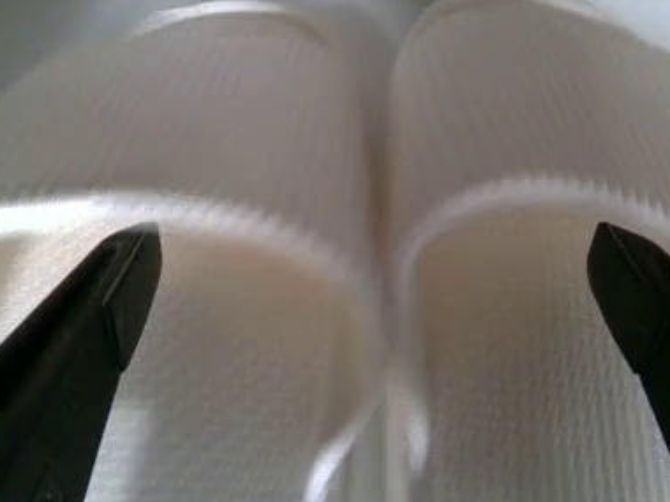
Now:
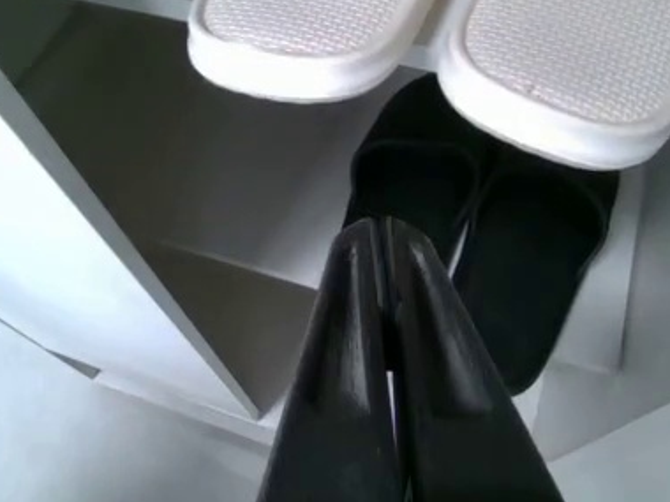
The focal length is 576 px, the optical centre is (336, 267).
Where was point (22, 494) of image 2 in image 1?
out of view
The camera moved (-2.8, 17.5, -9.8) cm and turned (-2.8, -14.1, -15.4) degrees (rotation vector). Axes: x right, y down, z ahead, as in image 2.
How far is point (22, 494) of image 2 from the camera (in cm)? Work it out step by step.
In image 1: out of view, so can't triangulate
Depth ≈ 71.6 cm
